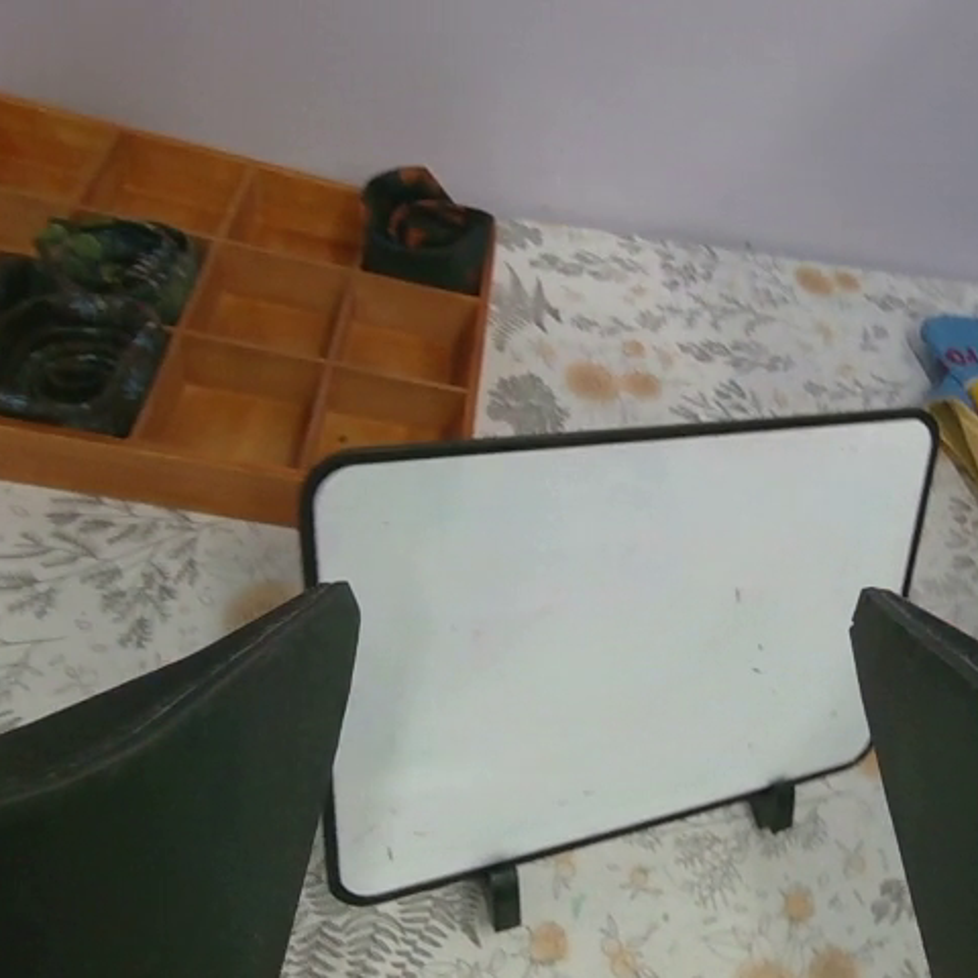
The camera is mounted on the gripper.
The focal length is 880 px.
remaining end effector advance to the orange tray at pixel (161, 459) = 22cm.
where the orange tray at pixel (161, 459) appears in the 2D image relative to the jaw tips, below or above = Above.
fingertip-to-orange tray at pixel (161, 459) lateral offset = Left: 23cm.
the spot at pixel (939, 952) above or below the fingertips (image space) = Below.
